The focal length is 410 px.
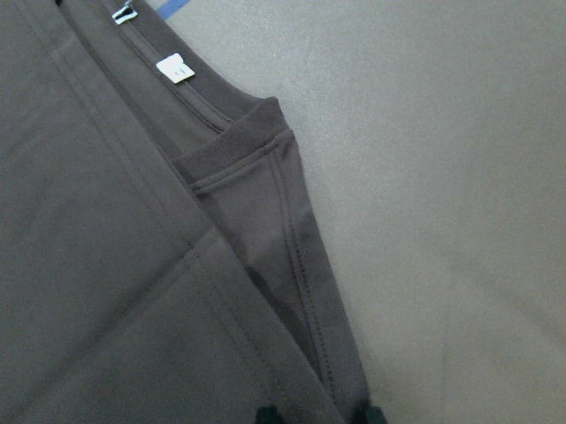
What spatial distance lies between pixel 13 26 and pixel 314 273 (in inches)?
9.64

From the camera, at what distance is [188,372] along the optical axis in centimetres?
17.0

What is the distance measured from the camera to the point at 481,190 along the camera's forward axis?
0.167 m

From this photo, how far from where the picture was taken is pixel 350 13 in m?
0.204

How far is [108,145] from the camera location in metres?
0.211

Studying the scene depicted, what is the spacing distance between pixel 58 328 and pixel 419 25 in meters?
0.221

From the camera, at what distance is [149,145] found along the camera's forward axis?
20.6 cm

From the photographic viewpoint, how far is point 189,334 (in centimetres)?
17.4

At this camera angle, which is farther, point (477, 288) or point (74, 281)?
point (74, 281)

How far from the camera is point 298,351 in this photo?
16.1 cm

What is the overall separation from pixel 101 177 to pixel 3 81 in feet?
0.332

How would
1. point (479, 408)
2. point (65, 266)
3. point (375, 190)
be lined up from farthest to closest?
point (65, 266), point (375, 190), point (479, 408)

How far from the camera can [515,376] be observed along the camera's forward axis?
0.478 ft

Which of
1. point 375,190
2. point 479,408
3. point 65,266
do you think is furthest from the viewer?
point 65,266

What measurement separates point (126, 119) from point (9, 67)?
0.314 ft

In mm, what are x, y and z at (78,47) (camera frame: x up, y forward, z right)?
(95, 236, -119)

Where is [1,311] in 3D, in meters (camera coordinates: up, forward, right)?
(-0.049, 0.198, -0.138)

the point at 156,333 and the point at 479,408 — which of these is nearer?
the point at 479,408

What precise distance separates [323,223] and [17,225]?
0.158 meters

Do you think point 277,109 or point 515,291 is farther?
point 277,109

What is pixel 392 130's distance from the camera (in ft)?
0.598

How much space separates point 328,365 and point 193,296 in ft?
0.211

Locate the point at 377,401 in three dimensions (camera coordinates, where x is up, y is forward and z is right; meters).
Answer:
(-0.071, 0.153, 0.035)
